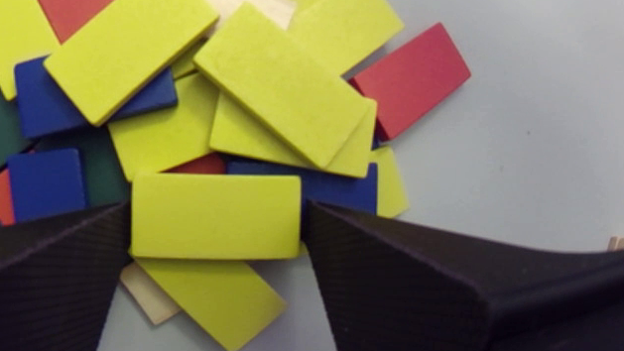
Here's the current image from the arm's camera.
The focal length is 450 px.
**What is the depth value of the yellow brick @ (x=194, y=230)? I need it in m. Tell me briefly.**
The distance between the lens and the yellow brick @ (x=194, y=230) is 0.125 m.

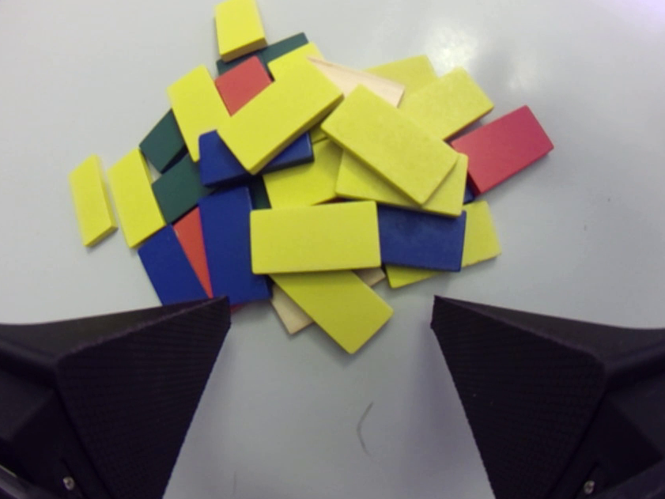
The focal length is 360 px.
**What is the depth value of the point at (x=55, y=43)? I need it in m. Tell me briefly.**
The distance between the lens and the point at (x=55, y=43) is 0.168 m.

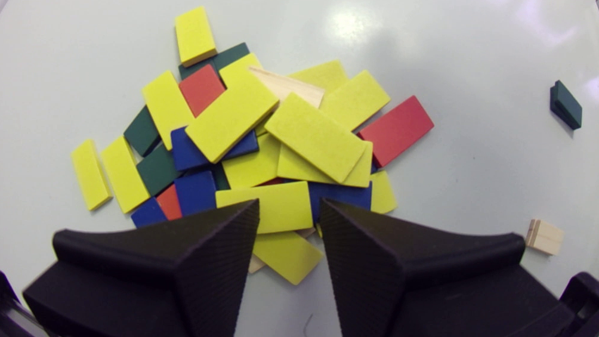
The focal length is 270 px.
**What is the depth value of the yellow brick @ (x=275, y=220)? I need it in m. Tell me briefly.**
The distance between the lens and the yellow brick @ (x=275, y=220) is 0.119 m.

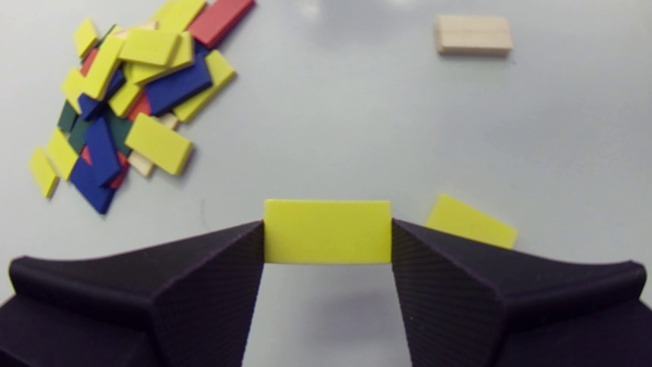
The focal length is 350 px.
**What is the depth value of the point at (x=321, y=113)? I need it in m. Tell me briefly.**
The distance between the lens and the point at (x=321, y=113) is 0.172 m.

